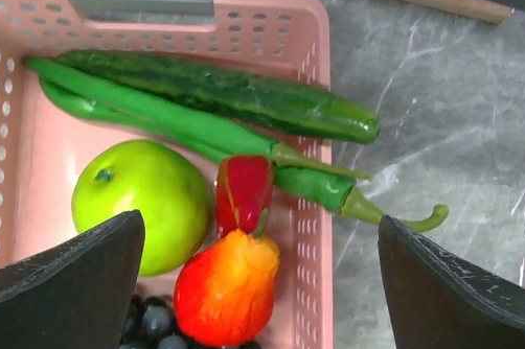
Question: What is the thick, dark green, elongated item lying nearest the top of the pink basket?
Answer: It appears to be a cucumber.

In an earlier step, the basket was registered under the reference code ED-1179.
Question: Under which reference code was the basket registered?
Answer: ED-1179

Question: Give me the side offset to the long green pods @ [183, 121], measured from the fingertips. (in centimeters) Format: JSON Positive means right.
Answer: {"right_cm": -4.8}

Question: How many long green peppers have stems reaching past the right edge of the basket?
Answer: Two peppers

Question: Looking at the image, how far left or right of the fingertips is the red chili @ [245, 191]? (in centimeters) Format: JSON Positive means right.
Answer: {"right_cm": -1.1}

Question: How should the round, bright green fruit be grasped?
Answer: It should be held gently around its widest part, with even pressure on opposite sides.

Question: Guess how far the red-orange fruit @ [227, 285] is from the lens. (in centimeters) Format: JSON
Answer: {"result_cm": 24.1}

